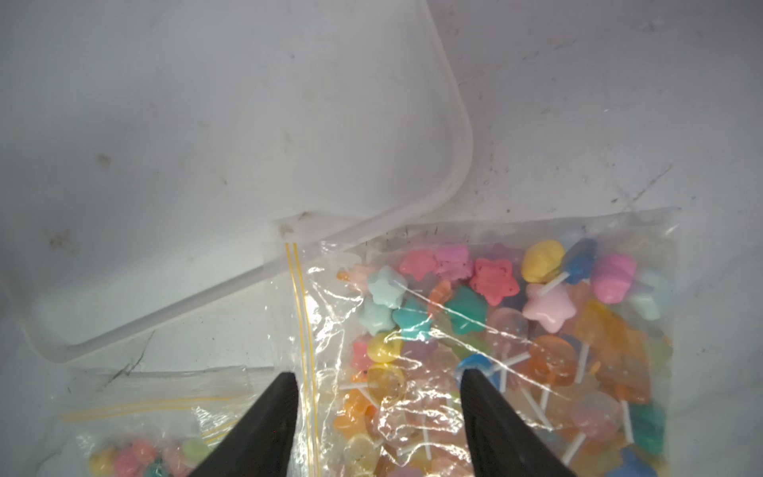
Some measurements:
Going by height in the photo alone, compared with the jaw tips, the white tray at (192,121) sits higher.
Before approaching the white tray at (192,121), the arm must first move 127 millimetres to the left and 71 millimetres up.
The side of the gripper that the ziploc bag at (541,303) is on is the right.
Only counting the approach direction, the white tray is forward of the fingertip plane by 130 millimetres.
